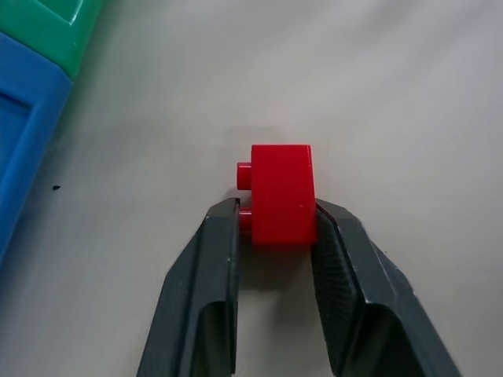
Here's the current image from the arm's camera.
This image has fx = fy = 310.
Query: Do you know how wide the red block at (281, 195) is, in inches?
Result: Around 0.7 inches
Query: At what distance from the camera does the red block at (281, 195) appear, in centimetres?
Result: Around 8.8 centimetres
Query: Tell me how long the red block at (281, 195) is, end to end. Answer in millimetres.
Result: Around 31 millimetres
